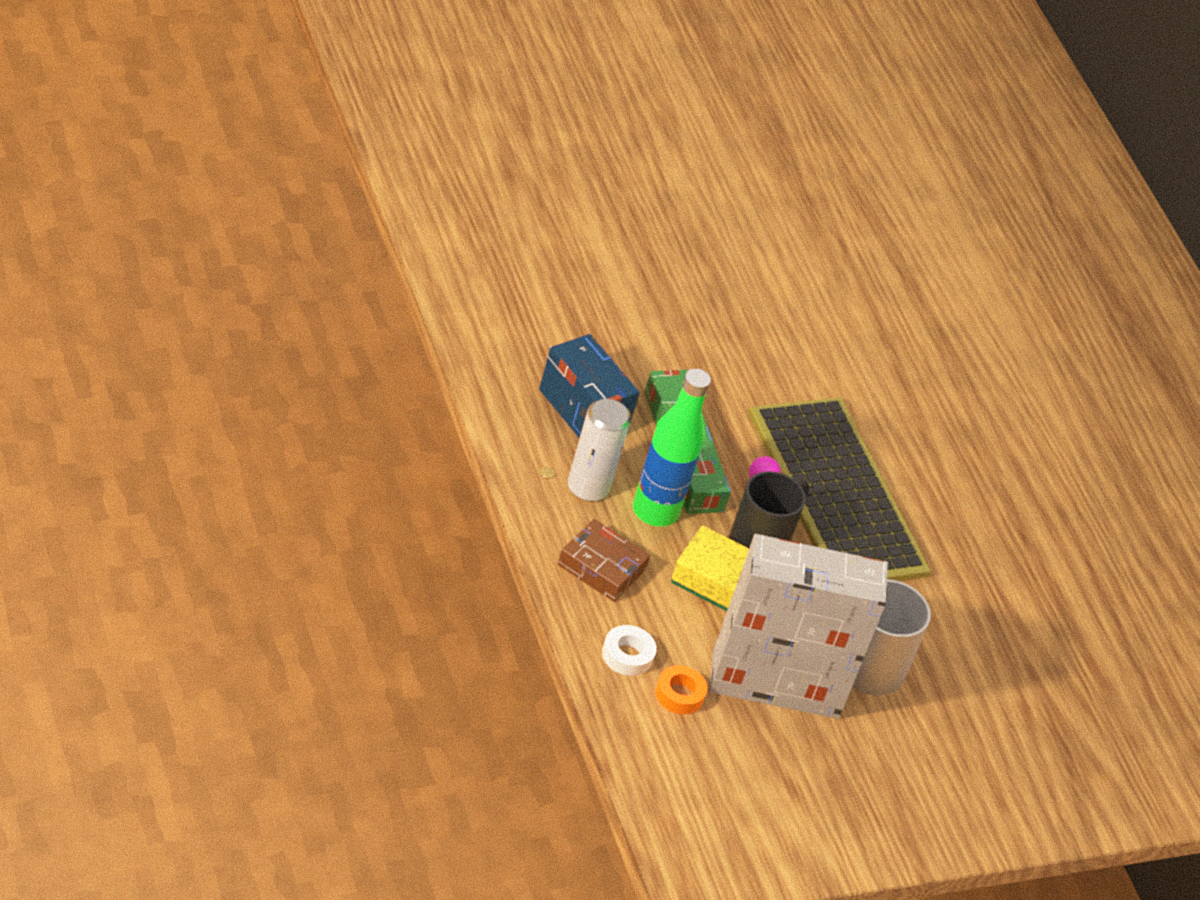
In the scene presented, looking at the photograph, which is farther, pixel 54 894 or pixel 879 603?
pixel 54 894

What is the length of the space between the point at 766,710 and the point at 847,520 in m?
0.33

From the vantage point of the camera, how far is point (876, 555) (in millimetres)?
3994

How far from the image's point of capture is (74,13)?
5742 millimetres

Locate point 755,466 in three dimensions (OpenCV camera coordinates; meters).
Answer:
(0.193, 0.021, 4.036)

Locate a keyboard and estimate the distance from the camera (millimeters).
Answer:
(839, 484), 4069 millimeters

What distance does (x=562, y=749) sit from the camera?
15.801 ft

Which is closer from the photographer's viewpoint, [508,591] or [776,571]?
[776,571]

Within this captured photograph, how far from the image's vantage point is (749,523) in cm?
392.3

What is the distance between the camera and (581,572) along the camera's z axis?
3.88m

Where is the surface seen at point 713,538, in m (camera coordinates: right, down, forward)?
(0.137, 0.107, 3.924)

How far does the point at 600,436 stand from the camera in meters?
3.90

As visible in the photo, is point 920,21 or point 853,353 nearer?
point 853,353

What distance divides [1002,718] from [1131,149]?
44.51 inches

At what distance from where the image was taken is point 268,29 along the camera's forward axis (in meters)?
5.82

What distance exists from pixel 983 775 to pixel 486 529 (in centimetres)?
145.3

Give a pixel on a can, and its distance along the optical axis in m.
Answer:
[599, 449], 3.911 m

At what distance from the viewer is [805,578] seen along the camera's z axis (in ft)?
12.04

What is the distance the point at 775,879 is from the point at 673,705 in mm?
252
